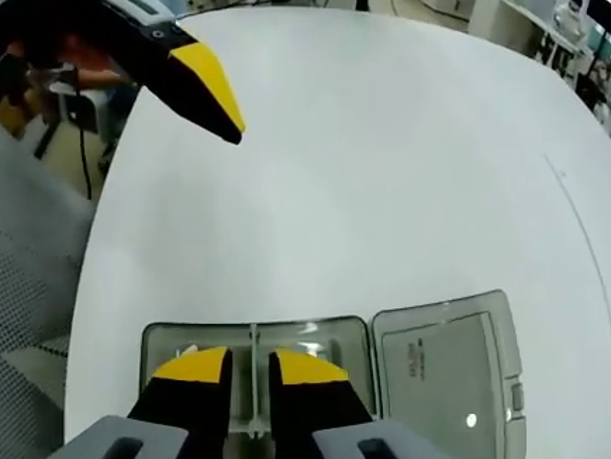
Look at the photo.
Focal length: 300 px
Operator: Okay, point 372,230 versus the box at 330,341: which one's closer to the camera?
Robot: box at 330,341
Operator: Point 421,72 — depth (centimeters)? Just the number.
Robot: 38.9
Operator: camera to point 435,418 distance pls
Answer in centimeters. Just the number.
Robot: 13.9
